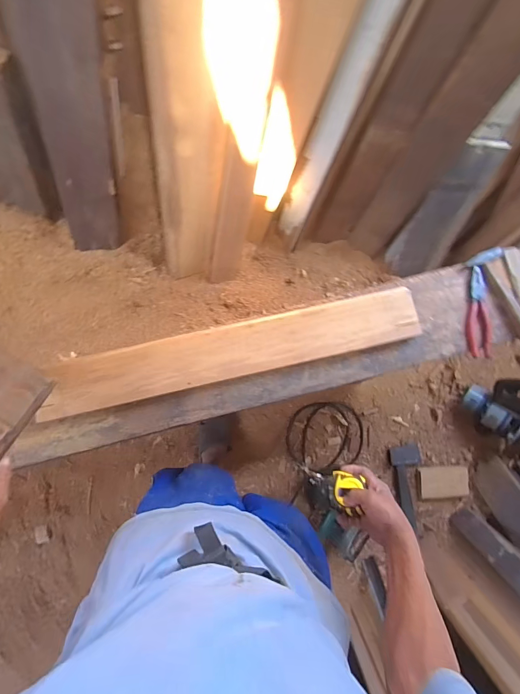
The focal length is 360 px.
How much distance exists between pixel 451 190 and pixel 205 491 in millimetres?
937

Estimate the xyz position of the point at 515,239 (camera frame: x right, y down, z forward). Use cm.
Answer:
(73.1, -30.8, 103.8)

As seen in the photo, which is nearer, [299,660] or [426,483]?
[299,660]

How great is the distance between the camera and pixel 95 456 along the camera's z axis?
126.0 centimetres

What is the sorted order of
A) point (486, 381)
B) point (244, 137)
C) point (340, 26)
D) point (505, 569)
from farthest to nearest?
point (486, 381) > point (505, 569) > point (244, 137) > point (340, 26)

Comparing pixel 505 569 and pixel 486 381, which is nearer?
pixel 505 569

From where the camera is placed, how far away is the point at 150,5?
0.583 m

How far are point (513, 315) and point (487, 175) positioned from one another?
40.4 centimetres

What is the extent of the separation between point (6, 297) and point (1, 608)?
1044 mm

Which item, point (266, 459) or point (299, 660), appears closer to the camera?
point (299, 660)

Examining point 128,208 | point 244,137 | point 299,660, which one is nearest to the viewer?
point 299,660

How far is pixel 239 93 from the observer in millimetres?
741

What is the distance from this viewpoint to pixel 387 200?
3.379ft

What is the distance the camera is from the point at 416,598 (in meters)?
0.480

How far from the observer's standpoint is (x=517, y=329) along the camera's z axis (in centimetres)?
74.9

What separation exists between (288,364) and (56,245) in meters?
0.732

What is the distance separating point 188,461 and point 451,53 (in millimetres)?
1282

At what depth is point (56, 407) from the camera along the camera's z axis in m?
0.661

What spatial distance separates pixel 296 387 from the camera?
0.738 m

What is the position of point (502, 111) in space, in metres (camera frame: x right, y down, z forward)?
(0.545, -0.528, 0.816)

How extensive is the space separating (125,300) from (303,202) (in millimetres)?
587

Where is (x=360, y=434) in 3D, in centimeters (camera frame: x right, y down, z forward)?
(36.7, 32.0, 132.1)

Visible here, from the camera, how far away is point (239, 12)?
25.54 inches
